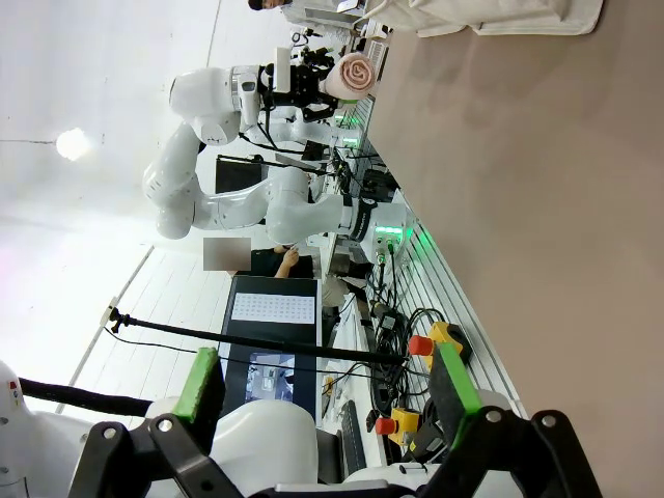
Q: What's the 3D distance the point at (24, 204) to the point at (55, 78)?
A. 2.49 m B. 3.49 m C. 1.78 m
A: C
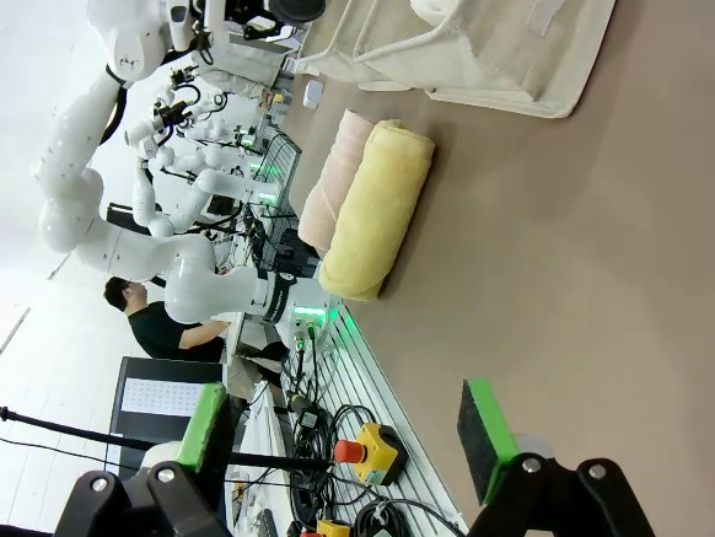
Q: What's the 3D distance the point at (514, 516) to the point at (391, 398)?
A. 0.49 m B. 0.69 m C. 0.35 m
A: B
